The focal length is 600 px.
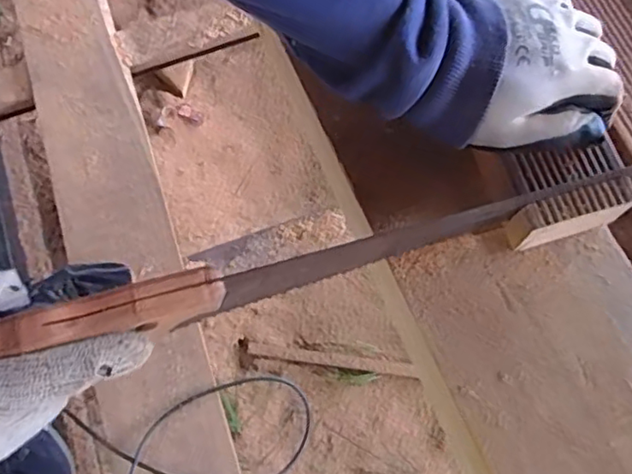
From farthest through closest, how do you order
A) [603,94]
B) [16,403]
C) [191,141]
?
1. [191,141]
2. [603,94]
3. [16,403]

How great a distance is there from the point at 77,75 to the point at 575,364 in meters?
1.084

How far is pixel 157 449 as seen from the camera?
93.0 centimetres

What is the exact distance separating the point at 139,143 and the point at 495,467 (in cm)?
92.2

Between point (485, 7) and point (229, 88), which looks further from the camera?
point (229, 88)

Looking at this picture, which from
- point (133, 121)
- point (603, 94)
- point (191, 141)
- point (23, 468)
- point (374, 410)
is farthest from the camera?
point (191, 141)

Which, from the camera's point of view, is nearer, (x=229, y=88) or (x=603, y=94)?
(x=603, y=94)

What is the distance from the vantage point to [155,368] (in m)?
0.970

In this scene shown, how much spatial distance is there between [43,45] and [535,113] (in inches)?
44.06

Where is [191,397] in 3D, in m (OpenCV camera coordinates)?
(-0.199, 0.256, 0.966)

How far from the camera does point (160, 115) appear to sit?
2.049 m

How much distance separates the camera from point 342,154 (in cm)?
43.0

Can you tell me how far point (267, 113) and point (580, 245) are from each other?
1.860 metres

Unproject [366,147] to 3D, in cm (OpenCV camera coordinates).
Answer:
(3.6, -6.4, 43.1)

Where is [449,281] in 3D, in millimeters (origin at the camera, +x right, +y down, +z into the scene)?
(88, 30, 398)

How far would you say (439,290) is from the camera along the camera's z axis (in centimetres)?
39.7

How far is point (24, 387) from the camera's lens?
285 mm

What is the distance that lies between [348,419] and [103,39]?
1.237m

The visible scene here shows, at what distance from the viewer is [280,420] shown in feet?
5.952

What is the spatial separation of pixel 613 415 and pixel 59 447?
0.823 meters

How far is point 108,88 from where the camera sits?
1157mm

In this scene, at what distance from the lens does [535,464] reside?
36.4 centimetres

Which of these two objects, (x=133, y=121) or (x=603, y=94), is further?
(x=133, y=121)
